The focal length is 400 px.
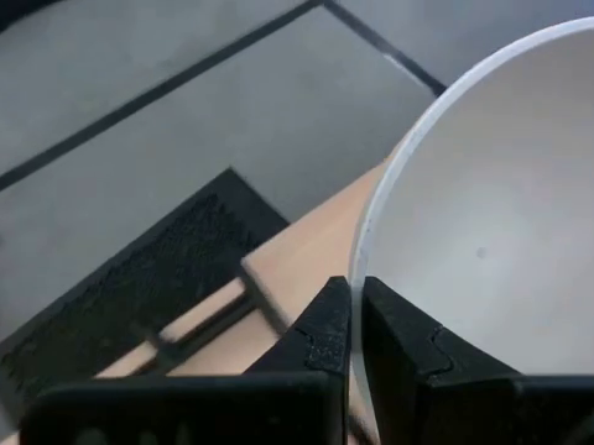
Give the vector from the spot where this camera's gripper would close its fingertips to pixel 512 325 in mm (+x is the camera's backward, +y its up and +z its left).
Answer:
(-30, -17, -62)

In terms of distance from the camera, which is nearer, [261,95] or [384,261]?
[384,261]

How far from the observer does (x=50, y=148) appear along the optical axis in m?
1.670

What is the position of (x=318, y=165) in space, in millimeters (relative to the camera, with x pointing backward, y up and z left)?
(-1531, 220, -85)

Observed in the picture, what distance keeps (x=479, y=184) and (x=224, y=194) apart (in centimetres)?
77.8

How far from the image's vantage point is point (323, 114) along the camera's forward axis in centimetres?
164.5

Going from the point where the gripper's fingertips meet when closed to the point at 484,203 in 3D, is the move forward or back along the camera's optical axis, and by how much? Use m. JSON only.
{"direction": "forward", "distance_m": 0.022}

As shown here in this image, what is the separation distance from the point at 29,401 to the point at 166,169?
39.57 inches

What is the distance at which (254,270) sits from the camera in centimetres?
33.6

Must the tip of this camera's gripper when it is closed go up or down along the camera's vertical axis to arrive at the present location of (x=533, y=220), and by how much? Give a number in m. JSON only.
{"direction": "up", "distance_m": 0.021}

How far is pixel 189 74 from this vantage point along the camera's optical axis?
1.808 metres

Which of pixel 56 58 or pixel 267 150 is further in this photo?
pixel 56 58

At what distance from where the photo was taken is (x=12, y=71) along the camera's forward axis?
74.97 inches

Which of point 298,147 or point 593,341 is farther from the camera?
point 298,147

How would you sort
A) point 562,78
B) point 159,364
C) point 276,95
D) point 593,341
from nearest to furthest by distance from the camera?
point 562,78, point 593,341, point 159,364, point 276,95

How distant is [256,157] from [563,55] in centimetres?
149.4

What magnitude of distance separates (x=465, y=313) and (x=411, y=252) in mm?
33

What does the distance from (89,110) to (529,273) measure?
194.9 cm

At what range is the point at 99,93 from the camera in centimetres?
179.9

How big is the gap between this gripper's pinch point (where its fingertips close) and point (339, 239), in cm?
23.7

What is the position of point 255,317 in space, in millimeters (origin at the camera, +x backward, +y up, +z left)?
(-475, -112, 48)

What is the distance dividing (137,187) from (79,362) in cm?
92.1

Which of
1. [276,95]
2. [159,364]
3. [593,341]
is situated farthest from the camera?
[276,95]

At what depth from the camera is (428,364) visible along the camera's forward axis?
60mm

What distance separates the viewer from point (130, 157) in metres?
1.617

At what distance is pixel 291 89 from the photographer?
1725mm

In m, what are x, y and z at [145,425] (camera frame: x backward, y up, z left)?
(-0.036, -0.018, 0.014)
